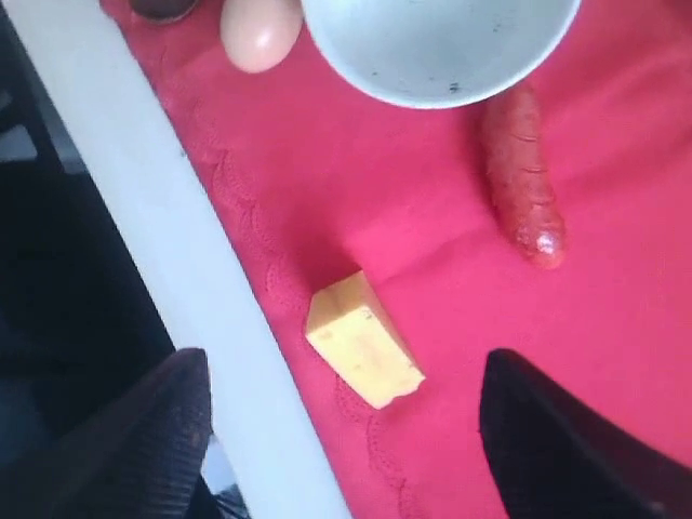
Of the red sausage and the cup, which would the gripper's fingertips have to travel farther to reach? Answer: cup
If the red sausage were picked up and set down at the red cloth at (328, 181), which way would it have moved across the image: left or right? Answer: left
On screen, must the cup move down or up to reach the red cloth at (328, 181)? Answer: down
